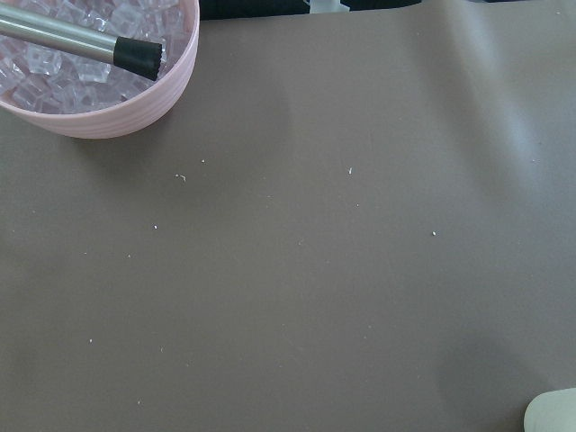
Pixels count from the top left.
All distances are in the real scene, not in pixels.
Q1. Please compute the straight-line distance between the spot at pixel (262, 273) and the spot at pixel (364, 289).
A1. 94 millimeters

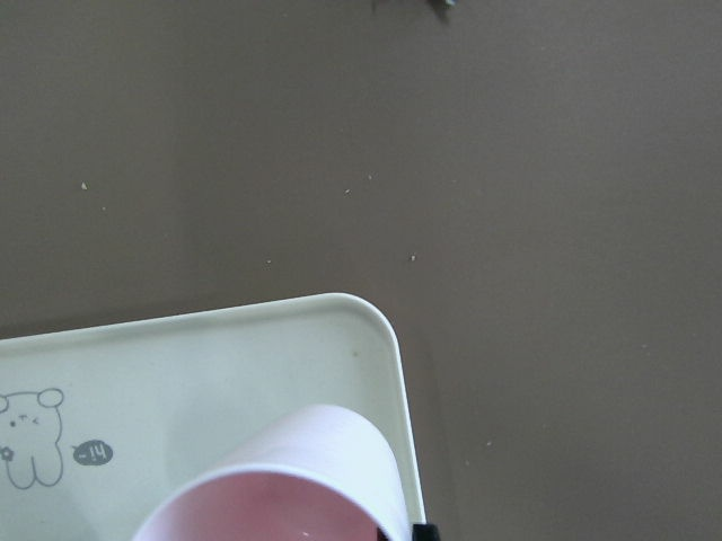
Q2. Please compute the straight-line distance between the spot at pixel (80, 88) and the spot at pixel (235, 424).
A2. 228 millimeters

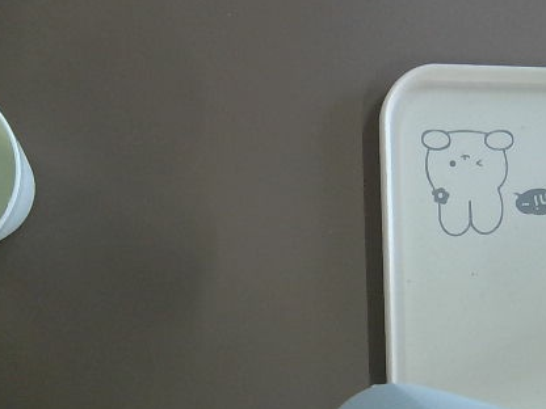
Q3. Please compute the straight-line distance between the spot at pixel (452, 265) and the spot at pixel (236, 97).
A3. 160 millimeters

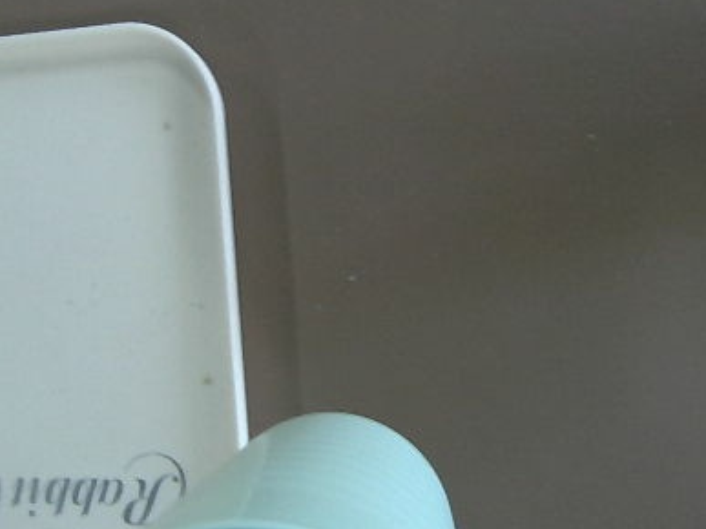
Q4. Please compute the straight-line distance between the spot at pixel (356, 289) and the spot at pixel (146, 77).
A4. 110 millimeters

